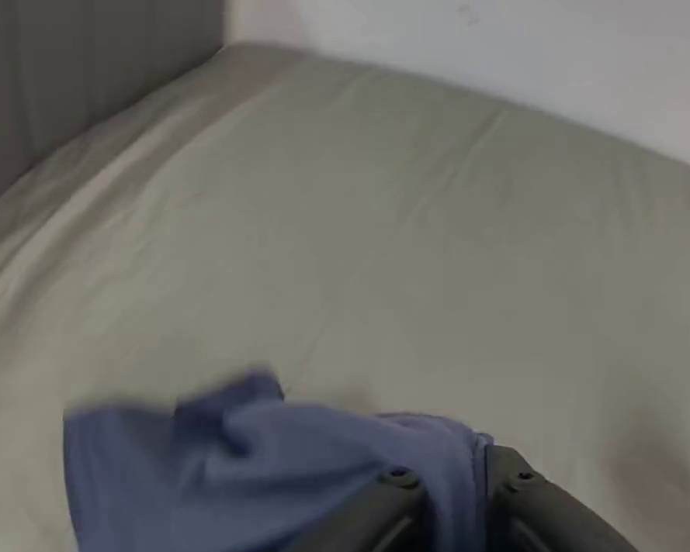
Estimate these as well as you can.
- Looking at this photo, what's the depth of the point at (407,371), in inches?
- ~15.7 inches
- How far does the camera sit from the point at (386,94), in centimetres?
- ~85.1 centimetres
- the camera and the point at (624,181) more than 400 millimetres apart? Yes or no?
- yes
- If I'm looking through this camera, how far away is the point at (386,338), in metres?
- ~0.424 metres
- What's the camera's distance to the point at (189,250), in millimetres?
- ~488 millimetres
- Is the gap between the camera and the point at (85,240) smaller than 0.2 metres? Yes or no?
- no
